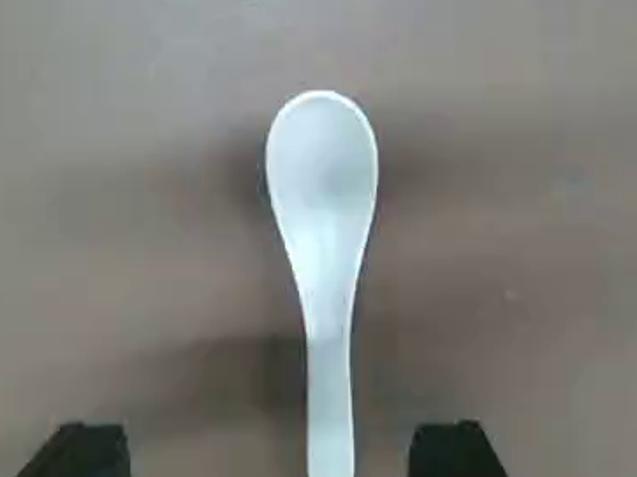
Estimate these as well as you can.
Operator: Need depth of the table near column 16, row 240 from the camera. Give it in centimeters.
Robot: Around 23 centimeters.
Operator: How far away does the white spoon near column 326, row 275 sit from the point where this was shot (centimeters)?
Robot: Around 23 centimeters.
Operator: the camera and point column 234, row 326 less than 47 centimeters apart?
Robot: Yes.
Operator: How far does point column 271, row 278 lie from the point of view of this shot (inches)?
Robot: Around 9 inches.
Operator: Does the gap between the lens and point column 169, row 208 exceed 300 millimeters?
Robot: No.
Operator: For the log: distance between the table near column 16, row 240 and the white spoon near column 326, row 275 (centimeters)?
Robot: Around 11 centimeters.
